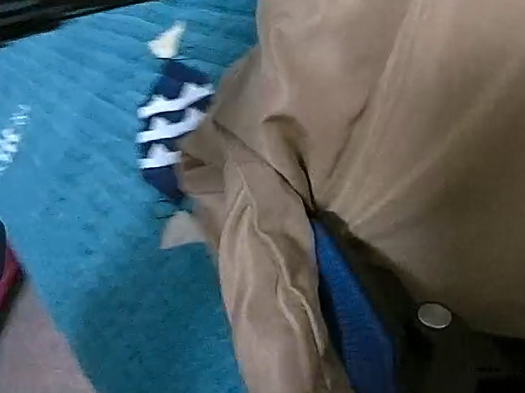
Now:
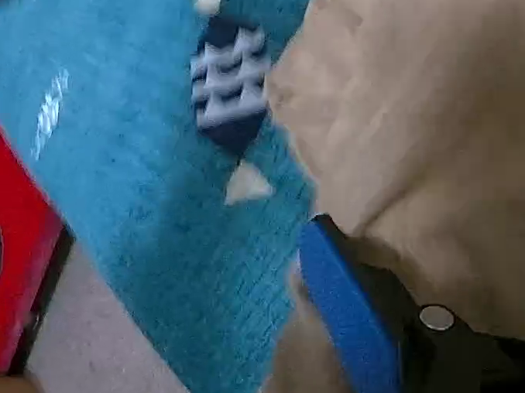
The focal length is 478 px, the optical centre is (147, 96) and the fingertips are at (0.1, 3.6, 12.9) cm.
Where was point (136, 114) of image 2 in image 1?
[86, 155]
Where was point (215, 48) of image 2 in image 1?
[164, 98]
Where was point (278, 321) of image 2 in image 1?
[202, 366]
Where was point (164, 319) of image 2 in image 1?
[102, 357]
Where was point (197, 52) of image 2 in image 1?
[147, 100]
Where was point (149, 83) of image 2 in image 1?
[100, 127]
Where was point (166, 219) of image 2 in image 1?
[107, 260]
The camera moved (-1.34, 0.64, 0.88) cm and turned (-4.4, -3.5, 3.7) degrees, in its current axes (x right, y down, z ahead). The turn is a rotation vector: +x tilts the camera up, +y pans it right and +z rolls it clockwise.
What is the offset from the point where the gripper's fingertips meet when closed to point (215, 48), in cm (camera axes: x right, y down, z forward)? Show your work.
Same point in image 1: (164, 98)
Lens distortion: small
Corrected for the turn = (164, 98) rotated by (4.4, 3.5, -3.7) degrees = (192, 59)
Shift in x = 192 - 215 = -23 px
Pixels from centre = 192 - 147 = 45 px
Depth = (focal length × move right - pixels from centre × move ahead) / shift = (478 × (-1.34) - 45 × 0.88) / (-23) = (-640.52 - 39.6) / (-23) = -680.12 / (-23) = 29.6 cm
Right of the camera = (x - centre x) × depth / focal length = (215 - 147) × 29.6 / 478 = 4.2 cm
Down from the camera = (y - centre y) × depth / focal length = (48 - 96) × 29.6 / 478 = -3.0 cm
From the fingertips = (right, down, depth) - fingertips = (4.2, -3.0, 29.6) - (0.1, 3.6, 12.9) = (4.1, -6.6, 16.7) cm
Would closing now pinch that exact spot? no
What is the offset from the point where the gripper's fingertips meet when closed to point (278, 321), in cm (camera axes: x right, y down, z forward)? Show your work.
Same point in image 1: (202, 366)
Lens distortion: too large to triangulate
Depth by eye ≈ 20.0 cm
Right of the camera ≈ 6.1 cm
Down from the camera ≈ 10.6 cm
From the fingertips = (right, down, depth) - fingertips = (6.1, 10.6, 20.0) - (0.1, 3.6, 12.9) = (6.0, 7.0, 7.1) cm
Would closing now pinch that exact spot? no
